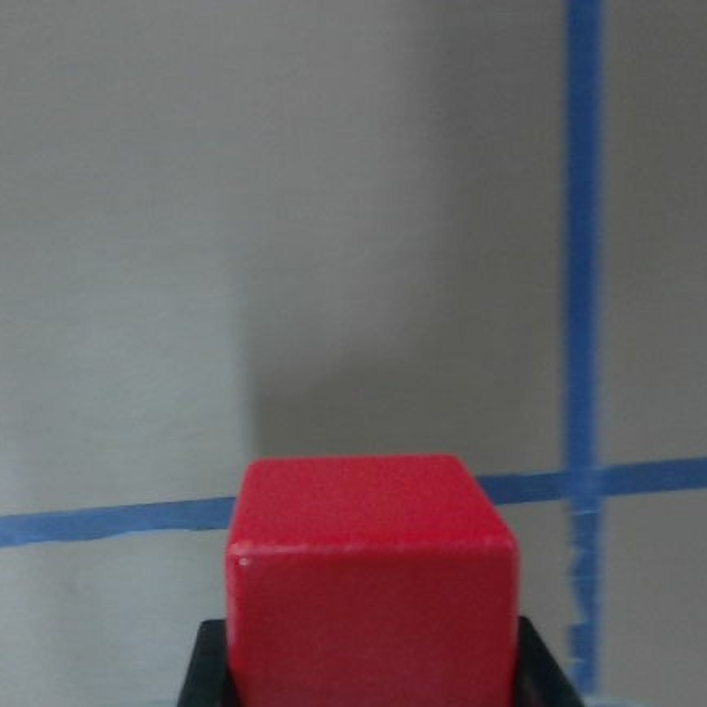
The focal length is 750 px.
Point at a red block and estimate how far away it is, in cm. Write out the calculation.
Position in the image: (370, 565)
Edge pixels: (228, 614), (515, 614)
Apparent span = 515 - 228 = 287 px
Physical span ≈ 5.0 cm
Distance from the camera = focal length × physical span / apparent span = 750 × 5.0 / 287 = 13.1 cm
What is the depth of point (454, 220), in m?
0.213
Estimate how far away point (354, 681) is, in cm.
13.1
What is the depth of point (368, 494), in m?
0.147
